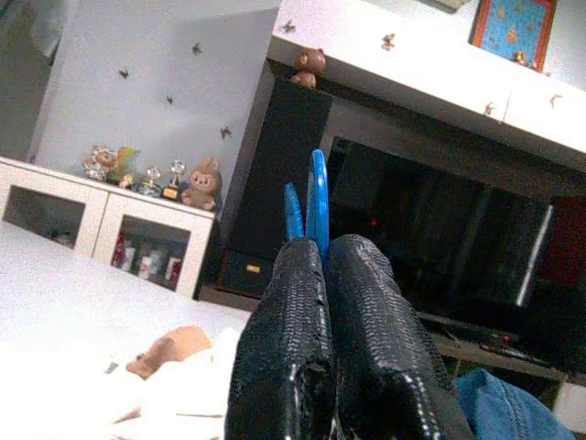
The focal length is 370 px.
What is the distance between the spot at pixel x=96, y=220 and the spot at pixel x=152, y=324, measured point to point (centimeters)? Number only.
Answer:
75
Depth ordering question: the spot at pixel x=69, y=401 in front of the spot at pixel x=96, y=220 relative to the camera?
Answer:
yep
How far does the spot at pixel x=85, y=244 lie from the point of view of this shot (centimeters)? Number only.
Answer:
121
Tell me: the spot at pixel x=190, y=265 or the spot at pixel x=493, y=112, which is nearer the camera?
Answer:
spot at pixel x=190, y=265
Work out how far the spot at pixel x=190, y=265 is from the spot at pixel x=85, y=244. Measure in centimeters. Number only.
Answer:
34
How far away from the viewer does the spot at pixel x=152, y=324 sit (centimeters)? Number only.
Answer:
60
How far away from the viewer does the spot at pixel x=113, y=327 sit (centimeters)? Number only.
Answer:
55
